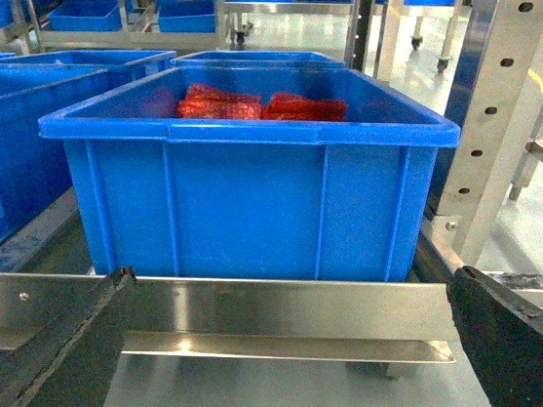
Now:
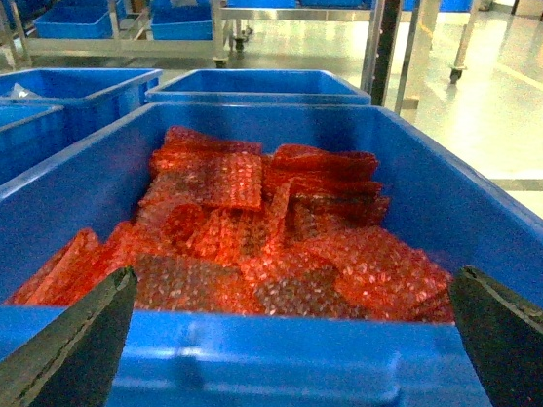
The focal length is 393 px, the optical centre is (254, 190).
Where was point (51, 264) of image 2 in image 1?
hidden
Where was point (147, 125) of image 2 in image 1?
[173, 82]
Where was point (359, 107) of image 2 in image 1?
[335, 70]
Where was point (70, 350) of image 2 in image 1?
on the gripper
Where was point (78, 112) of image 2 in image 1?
[117, 75]
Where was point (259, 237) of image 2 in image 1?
hidden
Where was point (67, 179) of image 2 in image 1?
[133, 99]
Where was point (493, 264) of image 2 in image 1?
hidden
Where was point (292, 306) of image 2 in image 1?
hidden
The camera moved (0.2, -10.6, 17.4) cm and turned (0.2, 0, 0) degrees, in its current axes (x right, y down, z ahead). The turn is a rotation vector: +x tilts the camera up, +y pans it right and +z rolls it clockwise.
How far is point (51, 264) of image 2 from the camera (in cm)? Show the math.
In image 1: hidden, so can't triangulate
Estimated depth ~ 29.4 cm
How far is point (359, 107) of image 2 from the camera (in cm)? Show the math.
In image 1: (335, 70)
Lens distortion: small
Corrected for the turn = (335, 70) rotated by (-0.2, 0, 0) degrees = (335, 71)
Parallax in y = 71 - 107 = -36 px
Pixels from centre = 71 - 190 = -119 px
Depth = (focal length * move down - pixels from centre * move ahead) / parallax = (393 * (-10.6) - (-119) * 17.4) / (-36) = (-4165.8 - (-2070.6)) / (-36) = -2095.2 / (-36) = 58.2 cm
